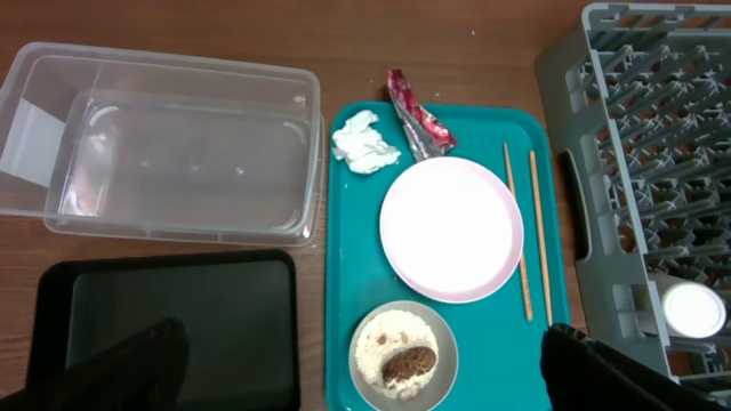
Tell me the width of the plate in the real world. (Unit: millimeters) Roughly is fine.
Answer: about 186 millimetres
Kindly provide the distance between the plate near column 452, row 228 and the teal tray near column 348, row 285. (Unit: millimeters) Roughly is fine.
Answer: about 153 millimetres
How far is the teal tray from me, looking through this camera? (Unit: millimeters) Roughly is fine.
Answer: about 459 millimetres
